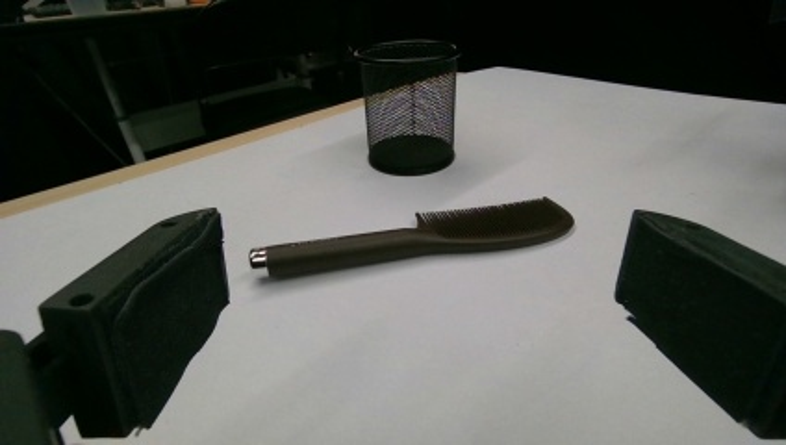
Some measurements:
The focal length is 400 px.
In reality, the cup is 0.076 m wide.
The actual length of the cup is close to 0.123 m.
The distance from the comb at (418, 240) to the cup at (408, 104) is 0.126 m.
